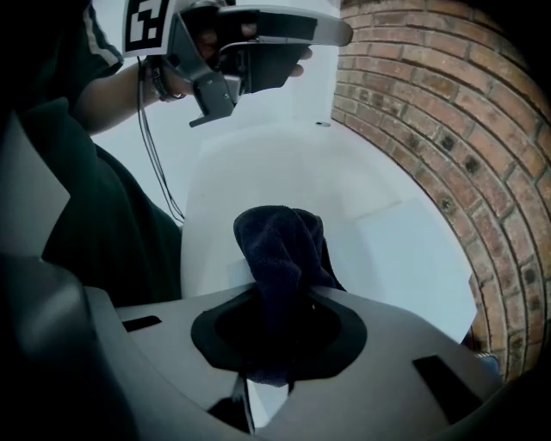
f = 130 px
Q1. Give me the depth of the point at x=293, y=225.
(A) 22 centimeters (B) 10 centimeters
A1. (B) 10 centimeters

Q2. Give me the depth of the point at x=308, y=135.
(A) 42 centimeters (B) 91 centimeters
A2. (A) 42 centimeters

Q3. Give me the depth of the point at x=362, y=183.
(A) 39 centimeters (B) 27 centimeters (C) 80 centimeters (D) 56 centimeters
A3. (B) 27 centimeters

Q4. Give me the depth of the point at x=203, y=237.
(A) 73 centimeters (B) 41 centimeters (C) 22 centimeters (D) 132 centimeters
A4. (C) 22 centimeters

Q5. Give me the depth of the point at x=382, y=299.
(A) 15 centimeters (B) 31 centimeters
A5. (A) 15 centimeters

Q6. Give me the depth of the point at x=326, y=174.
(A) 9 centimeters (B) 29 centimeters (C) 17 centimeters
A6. (B) 29 centimeters

